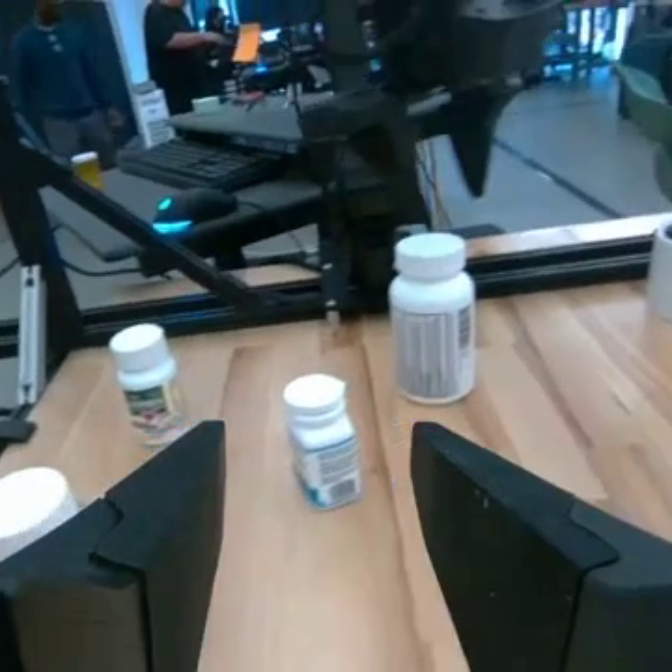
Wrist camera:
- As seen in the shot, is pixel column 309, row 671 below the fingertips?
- yes
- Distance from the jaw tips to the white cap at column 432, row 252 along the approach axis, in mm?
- 346 mm
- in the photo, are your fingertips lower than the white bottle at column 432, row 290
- yes
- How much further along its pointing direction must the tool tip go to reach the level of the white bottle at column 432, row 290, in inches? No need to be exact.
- 14 in
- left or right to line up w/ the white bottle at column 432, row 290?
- right
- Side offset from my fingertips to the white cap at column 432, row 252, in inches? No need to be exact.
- right: 4 in
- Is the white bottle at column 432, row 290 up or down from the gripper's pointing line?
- down
